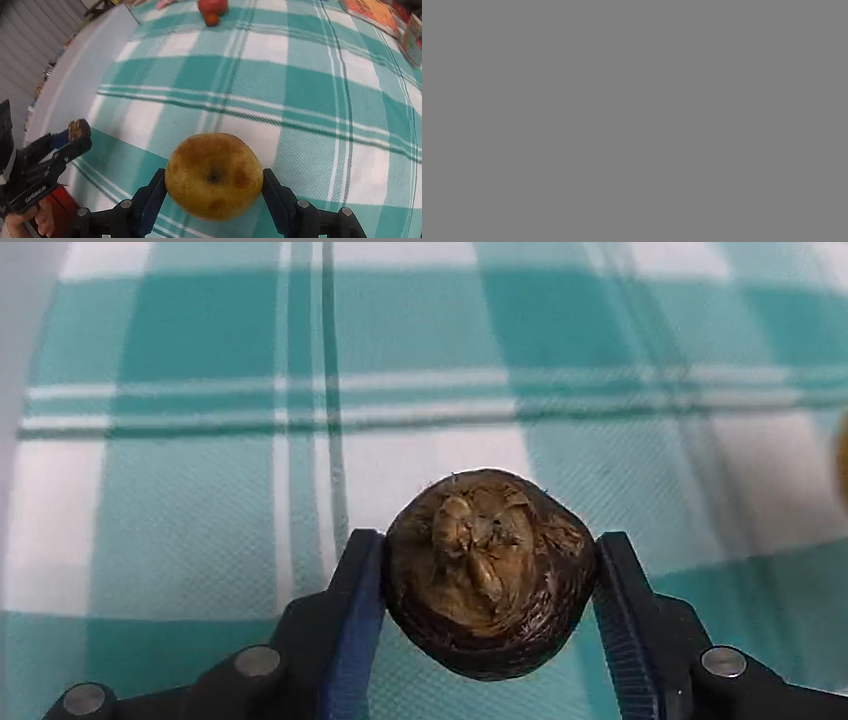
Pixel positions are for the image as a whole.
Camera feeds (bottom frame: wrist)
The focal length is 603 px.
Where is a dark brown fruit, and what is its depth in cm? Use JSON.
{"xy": [489, 572], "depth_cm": 10.0}
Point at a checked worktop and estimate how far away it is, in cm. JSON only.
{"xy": [397, 293], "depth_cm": 29.4}
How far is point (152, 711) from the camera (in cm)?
6.5
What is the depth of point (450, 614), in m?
0.099
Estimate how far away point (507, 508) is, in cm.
10.9
